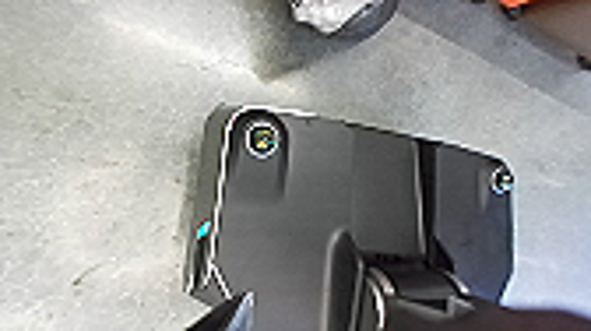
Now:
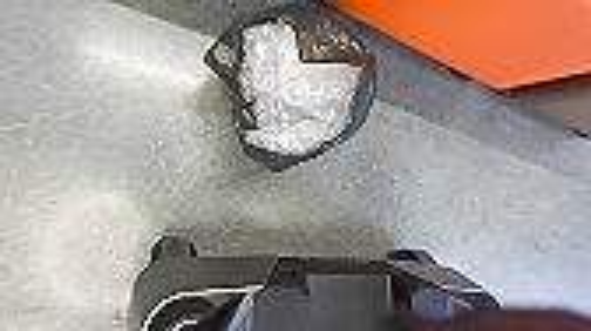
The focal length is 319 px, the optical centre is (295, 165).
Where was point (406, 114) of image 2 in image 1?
[426, 31]
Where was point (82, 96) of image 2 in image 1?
out of view
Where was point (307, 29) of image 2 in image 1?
out of view
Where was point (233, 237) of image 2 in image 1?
hidden
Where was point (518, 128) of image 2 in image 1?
[527, 56]
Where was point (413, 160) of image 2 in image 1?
[431, 74]
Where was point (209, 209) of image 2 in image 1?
[254, 95]
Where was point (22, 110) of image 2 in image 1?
out of view
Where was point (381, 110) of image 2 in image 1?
[403, 25]
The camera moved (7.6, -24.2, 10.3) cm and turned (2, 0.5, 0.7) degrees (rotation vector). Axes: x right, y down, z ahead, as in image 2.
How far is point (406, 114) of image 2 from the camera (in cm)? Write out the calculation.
Same point in image 1: (426, 31)
Lens distortion: small
With the camera's turn undone = (426, 31) rotated by (-2, -0.5, -0.7) degrees = (419, 43)
Disparity in y = 43 − 114 = -71 px
Pixels from centre = 43 − 165 = -122 px
Depth = (focal length × move down − pixels from centre × move ahead) / disparity = (319 × (-24.2) − (-122) × 10.3) / (-71) = (-7719.8 − (-1256.6)) / (-71) = -6463.2 / (-71) = 91.0 cm
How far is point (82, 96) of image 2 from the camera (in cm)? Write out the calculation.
Same point in image 1: out of view, so can't triangulate
Depth by eye ≈ 61.2 cm
